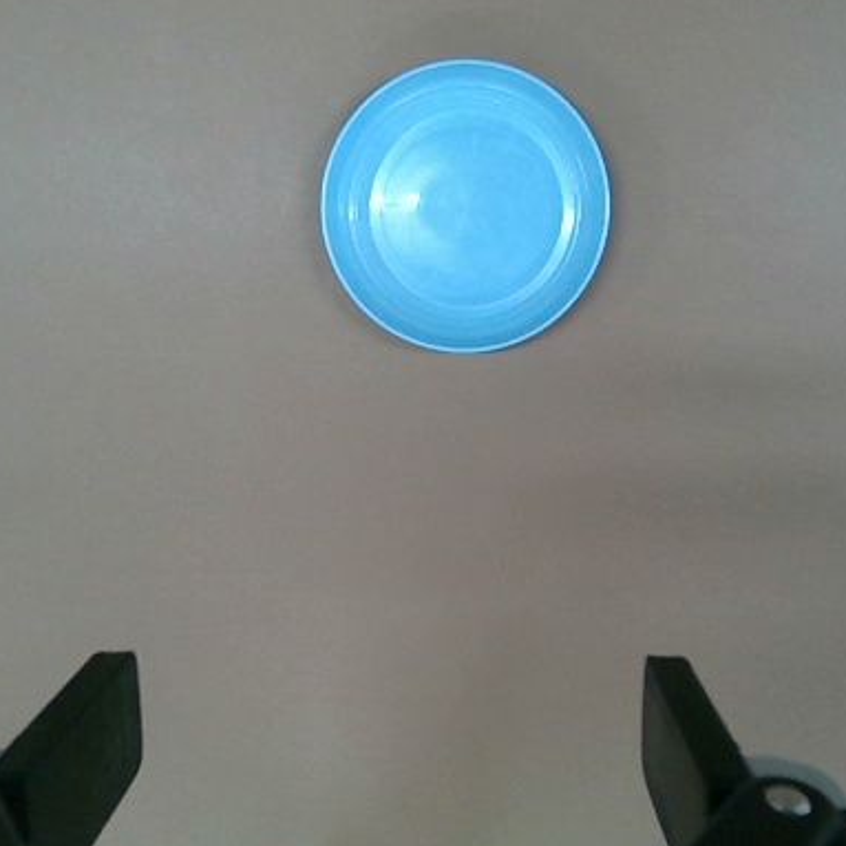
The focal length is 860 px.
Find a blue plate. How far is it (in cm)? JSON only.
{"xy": [464, 204], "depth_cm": 61.0}
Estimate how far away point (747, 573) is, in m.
0.649
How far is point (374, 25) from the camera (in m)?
0.599
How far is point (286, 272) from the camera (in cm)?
62.5
